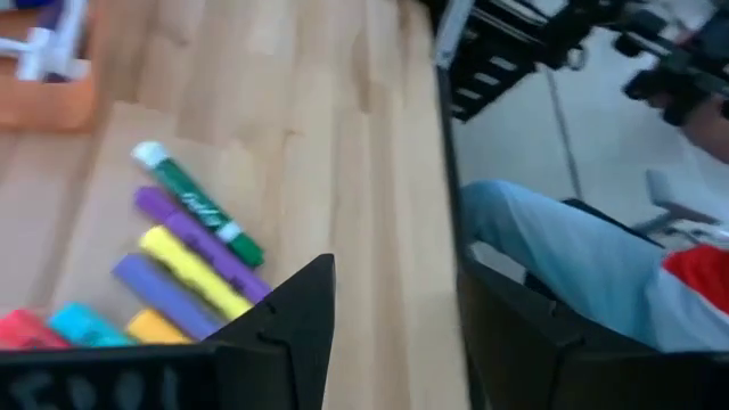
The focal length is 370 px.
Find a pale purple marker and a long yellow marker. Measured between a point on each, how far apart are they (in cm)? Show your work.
Pale purple marker: at (163, 294), depth ≈ 24.0 cm
Long yellow marker: at (161, 244), depth ≈ 24.9 cm
Difference across the image ≈ 3.3 cm
Depth difference = 24.9 − 24.0 = 0.9 cm
Distance = √(difference across the image² + depth difference²) = √(3.3² + 0.9²) = 3.4 cm
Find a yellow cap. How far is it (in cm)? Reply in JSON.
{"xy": [150, 328], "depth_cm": 22.9}
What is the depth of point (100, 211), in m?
0.252
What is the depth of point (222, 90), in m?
0.331
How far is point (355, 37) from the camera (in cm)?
44.2
